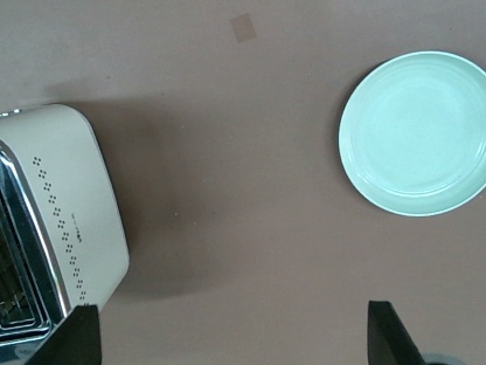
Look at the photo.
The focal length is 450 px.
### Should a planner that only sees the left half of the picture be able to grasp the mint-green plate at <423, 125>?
no

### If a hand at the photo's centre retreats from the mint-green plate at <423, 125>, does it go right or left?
left

